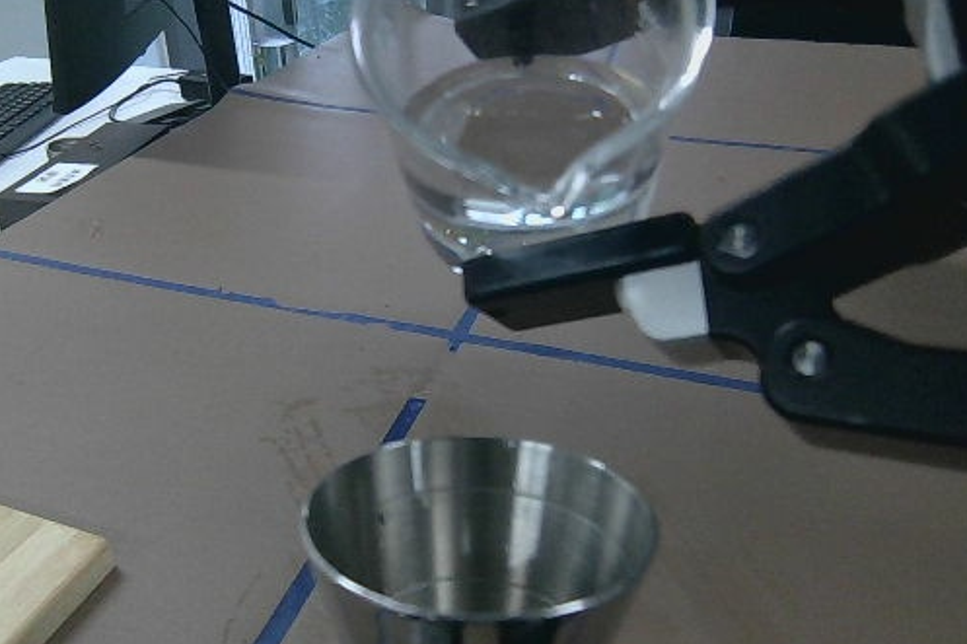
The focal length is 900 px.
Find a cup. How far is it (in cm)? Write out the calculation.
Location: (532, 18)
Edge pixels: (372, 95), (713, 6)
Apparent size = sqrt((713 - 372)^2 + (95 - 6)^2) = 352 px
Actual size: about 5.6 cm
Distance = focal length * actual size / apparent size = 900 * 5.6 / 352 = 14.3 cm
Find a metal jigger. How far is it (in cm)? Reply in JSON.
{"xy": [481, 563], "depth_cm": 22.9}
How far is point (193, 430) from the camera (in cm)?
49.9
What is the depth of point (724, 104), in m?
0.942
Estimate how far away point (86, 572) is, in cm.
39.6
